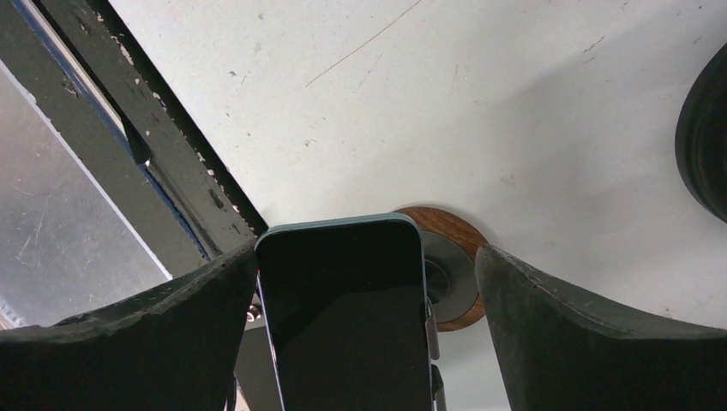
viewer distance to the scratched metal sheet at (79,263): 39 centimeters.
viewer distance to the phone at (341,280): 15 centimeters.
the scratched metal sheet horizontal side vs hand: Left.
